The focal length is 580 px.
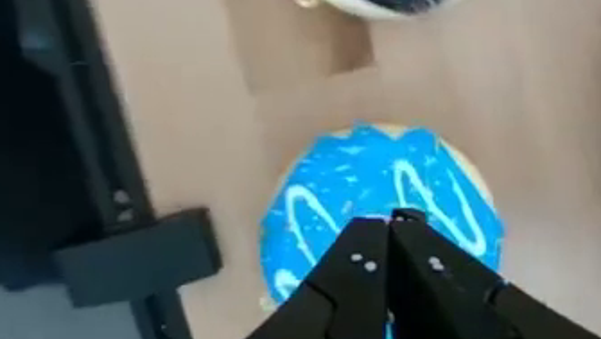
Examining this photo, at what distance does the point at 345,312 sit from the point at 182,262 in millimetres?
160

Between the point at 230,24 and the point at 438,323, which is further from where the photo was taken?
the point at 230,24

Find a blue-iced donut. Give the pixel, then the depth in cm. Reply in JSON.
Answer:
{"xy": [370, 173], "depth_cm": 18.6}

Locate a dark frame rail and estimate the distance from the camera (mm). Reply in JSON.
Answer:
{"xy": [92, 147], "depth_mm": 214}

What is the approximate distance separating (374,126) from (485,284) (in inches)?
4.77

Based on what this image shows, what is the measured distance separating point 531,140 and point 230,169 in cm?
11.2

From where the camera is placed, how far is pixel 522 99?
20.8 cm

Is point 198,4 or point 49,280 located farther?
point 49,280

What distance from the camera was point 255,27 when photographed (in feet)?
0.664

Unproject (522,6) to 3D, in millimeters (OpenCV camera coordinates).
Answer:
(79, -58, 200)

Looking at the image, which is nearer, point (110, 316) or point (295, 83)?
point (295, 83)

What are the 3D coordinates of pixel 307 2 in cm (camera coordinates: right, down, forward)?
(0.3, -5.8, 19.8)

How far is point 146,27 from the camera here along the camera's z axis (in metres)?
0.203

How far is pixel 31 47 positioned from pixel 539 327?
20.4 cm

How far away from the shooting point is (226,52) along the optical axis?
20.5 cm

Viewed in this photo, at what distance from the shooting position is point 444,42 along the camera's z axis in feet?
0.666

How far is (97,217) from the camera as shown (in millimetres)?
223

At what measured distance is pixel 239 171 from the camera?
0.706ft

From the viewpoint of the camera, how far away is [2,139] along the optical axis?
231 millimetres
